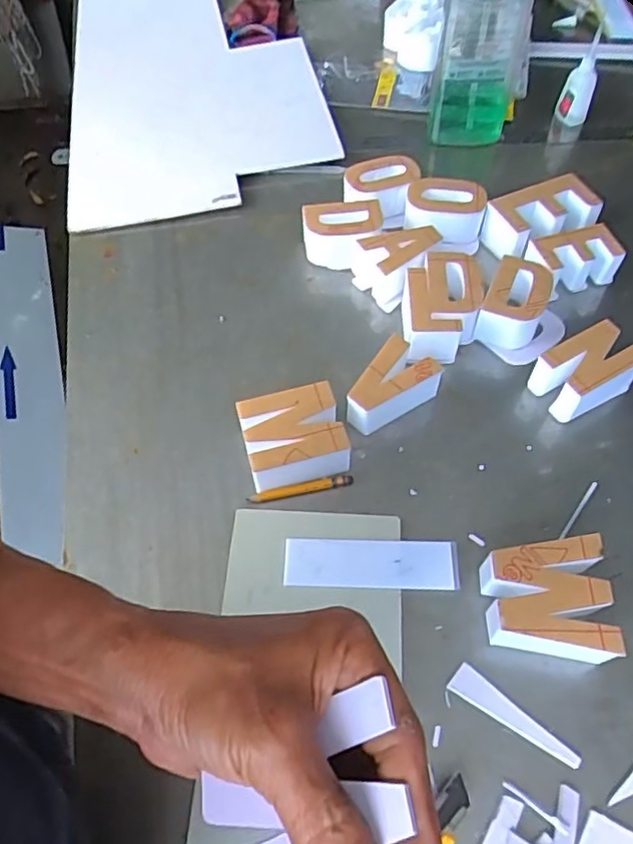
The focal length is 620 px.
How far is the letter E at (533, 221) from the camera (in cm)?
67.9
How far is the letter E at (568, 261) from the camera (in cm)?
64.3
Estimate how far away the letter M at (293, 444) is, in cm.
53.3
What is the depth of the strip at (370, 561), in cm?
49.1
